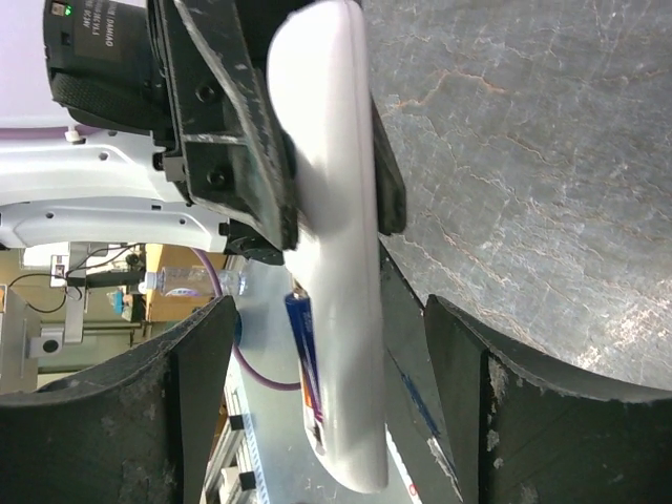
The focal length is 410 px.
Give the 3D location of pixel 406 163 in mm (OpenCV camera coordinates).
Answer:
(73, -89, 411)

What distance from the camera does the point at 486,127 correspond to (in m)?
0.33

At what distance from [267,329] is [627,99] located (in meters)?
0.59

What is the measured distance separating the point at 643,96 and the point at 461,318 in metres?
0.21

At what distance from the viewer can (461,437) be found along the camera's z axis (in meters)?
0.11

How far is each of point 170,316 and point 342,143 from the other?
0.99 m

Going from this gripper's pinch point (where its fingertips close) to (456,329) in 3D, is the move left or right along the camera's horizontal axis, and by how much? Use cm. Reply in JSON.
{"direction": "right", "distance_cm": 3.5}

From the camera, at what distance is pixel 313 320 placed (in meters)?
0.12

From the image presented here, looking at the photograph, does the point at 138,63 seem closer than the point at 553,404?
No

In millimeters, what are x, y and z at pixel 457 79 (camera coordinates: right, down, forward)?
(108, -152, 358)

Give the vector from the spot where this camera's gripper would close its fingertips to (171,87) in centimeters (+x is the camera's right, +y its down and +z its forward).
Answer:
(-5.9, -8.0, 0.4)

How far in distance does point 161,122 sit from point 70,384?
0.20m

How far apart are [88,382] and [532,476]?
0.270ft

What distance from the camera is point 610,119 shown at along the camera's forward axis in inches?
9.62

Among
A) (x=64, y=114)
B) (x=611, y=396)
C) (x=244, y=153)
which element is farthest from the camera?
(x=64, y=114)

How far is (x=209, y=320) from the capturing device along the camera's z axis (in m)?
0.12

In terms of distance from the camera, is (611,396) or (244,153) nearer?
(611,396)

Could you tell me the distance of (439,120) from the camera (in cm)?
37.4

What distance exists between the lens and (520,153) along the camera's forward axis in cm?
29.8

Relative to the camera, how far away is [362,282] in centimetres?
10.5

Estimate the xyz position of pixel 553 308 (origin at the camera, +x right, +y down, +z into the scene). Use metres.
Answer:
(0.144, 0.036, 0.267)

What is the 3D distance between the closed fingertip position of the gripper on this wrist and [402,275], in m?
0.26

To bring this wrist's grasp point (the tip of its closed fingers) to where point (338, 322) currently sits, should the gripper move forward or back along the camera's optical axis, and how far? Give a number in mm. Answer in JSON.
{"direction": "back", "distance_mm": 40}

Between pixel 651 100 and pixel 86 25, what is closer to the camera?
pixel 86 25

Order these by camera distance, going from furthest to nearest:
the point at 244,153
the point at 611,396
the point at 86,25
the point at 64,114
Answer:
the point at 64,114 > the point at 86,25 > the point at 244,153 > the point at 611,396

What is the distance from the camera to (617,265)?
235 millimetres

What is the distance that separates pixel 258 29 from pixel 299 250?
83mm
